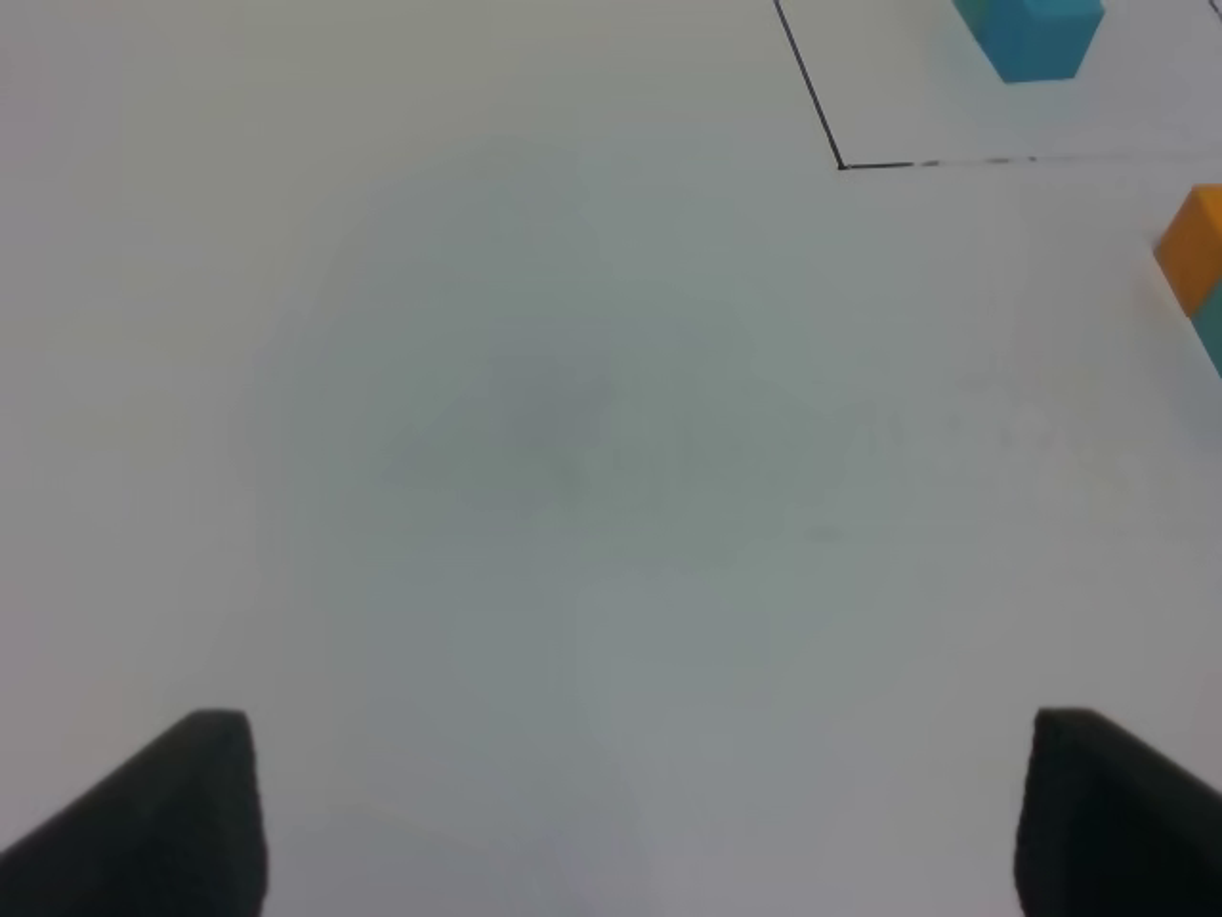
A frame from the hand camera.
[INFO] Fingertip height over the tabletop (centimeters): 21
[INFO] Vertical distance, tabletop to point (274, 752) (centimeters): 0
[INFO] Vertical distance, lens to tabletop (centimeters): 32
